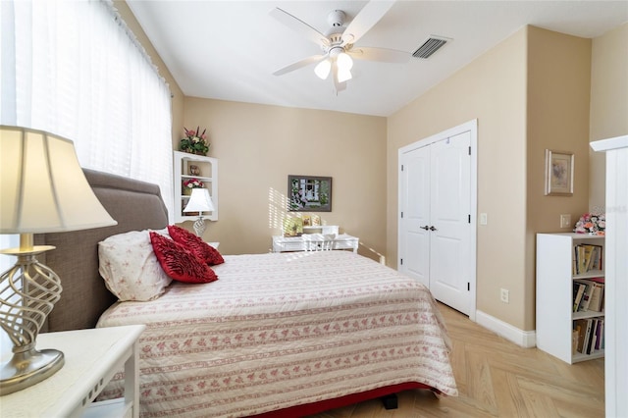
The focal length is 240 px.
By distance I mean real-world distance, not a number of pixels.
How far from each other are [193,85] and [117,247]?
2.71m

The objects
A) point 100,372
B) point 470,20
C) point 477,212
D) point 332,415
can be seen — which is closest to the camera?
point 100,372

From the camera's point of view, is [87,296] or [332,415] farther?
[332,415]

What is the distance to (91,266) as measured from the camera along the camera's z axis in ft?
3.71

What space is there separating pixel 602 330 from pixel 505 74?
234 cm

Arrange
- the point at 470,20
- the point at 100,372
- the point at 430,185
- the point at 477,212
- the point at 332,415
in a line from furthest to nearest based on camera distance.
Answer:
the point at 430,185 > the point at 477,212 > the point at 470,20 > the point at 332,415 > the point at 100,372

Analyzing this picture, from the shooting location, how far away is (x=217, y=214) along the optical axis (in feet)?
11.4

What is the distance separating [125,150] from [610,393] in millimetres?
3119

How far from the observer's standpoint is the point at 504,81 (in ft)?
7.29

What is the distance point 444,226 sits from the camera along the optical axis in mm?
2932

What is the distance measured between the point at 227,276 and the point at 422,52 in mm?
2754

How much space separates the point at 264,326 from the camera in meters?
1.16

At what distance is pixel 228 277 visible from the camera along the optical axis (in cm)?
160

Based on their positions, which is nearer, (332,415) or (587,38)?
(332,415)

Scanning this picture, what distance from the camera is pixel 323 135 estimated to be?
3877mm

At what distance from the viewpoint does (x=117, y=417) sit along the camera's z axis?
790 mm

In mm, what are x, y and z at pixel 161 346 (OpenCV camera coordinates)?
(-675, 610, 1051)

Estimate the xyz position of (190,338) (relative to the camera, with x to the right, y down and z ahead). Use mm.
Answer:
(-560, 587, 1080)

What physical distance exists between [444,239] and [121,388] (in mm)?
3132

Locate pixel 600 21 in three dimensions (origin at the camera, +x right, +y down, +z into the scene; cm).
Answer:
(242, -159, 201)

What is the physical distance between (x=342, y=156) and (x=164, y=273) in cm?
319

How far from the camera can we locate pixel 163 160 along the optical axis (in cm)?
248

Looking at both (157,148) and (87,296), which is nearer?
(87,296)
